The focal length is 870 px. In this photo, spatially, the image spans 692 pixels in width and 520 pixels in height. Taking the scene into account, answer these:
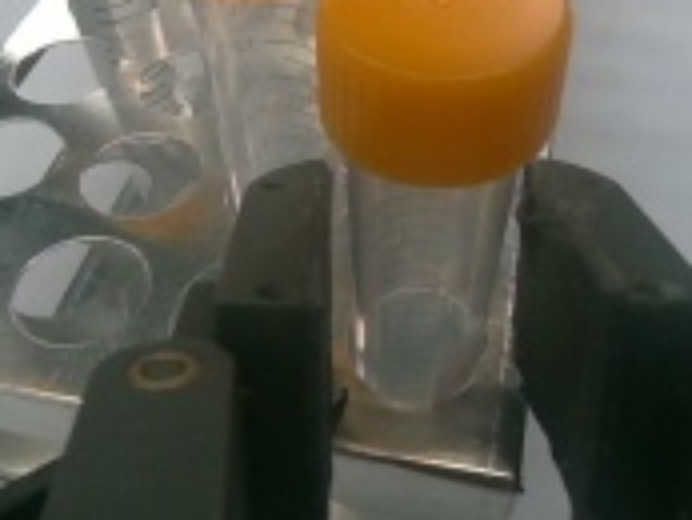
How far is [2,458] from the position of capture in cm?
13.0

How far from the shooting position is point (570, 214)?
8.7 cm

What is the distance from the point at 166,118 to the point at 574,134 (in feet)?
0.47

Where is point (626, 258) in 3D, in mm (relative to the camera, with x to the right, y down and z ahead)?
(26, 0, 80)

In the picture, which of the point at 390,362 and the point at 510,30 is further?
the point at 390,362

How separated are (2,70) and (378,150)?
0.12 m

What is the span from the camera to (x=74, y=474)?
61mm

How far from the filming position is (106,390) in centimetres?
7.0

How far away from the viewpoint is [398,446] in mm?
105

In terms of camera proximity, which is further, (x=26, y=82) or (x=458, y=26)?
(x=26, y=82)

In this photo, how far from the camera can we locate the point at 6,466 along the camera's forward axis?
0.429 ft

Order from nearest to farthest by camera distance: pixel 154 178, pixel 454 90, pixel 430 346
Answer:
pixel 454 90 < pixel 430 346 < pixel 154 178

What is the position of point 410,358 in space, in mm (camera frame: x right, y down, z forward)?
(7, 10, 89)

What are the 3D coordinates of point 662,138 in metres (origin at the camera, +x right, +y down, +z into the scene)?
(0.092, -0.036, 0.250)

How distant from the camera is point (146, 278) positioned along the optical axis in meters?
0.12

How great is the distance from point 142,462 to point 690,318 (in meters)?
0.05

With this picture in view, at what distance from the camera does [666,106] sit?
0.26m

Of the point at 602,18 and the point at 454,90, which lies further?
the point at 602,18

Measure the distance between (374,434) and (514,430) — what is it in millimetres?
17

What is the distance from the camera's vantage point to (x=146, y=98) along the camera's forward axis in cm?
14.9

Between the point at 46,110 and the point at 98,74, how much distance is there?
0.01 meters

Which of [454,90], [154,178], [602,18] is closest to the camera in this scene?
[454,90]

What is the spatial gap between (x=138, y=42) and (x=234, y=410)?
0.11 m
